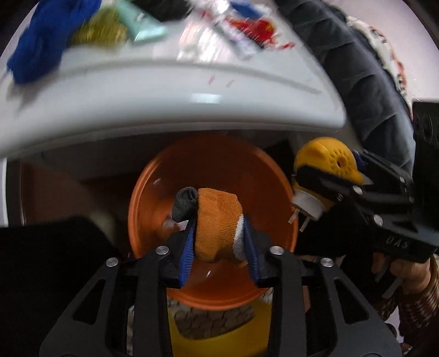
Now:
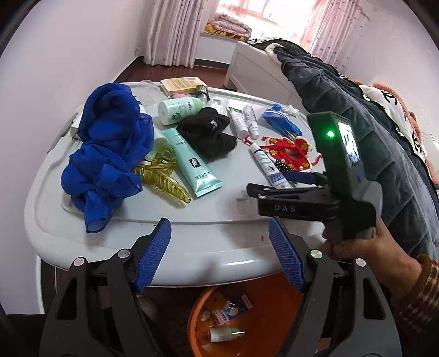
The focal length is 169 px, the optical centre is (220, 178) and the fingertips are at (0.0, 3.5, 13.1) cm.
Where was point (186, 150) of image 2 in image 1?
[132, 10]
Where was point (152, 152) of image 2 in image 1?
[96, 15]
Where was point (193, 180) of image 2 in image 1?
[133, 31]
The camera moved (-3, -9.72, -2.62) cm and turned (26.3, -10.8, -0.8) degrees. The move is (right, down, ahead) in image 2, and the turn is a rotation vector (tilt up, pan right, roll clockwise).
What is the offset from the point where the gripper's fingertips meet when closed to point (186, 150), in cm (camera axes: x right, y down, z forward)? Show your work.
Same point in image 1: (132, 10)
Lens distortion: too large to triangulate
Depth ≈ 23.1 cm
Right of the camera ≈ -4.8 cm
Down from the camera ≈ -4.0 cm
From the fingertips = (right, down, depth) − fingertips = (-4.8, -4.0, 23.1) − (0.0, 3.5, 13.1) = (-4.8, -7.5, 10.0) cm
Between the fingers? no
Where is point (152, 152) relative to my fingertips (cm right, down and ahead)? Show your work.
Same point in image 1: (96, 15)
Lens distortion: too large to triangulate
Depth ≈ 20.4 cm
Right of the camera ≈ -8.8 cm
Down from the camera ≈ -3.4 cm
From the fingertips = (right, down, depth) − fingertips = (-8.8, -3.4, 20.4) − (0.0, 3.5, 13.1) = (-8.8, -6.9, 7.3) cm
Between the fingers? no
